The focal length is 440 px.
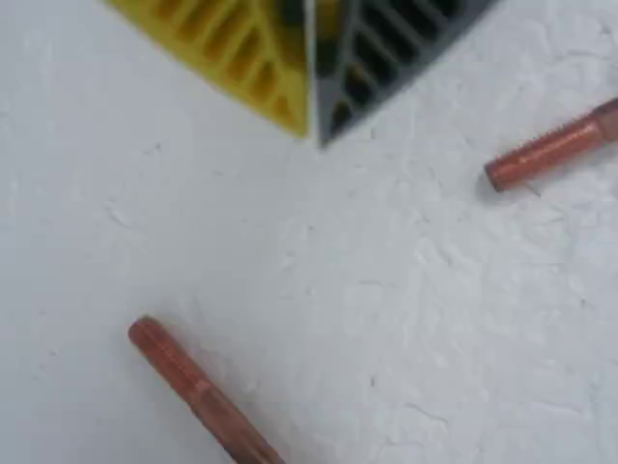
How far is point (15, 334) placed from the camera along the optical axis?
0.214 metres

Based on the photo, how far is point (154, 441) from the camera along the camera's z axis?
221 mm

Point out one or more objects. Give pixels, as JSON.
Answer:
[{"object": "copper shaft", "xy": [198, 392]}]

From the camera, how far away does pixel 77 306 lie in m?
0.218

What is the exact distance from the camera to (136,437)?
0.220m

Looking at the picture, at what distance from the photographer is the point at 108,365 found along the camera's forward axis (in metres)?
0.221

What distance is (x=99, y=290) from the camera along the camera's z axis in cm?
21.9

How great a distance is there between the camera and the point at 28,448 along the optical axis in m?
0.212

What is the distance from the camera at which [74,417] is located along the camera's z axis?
0.218 metres
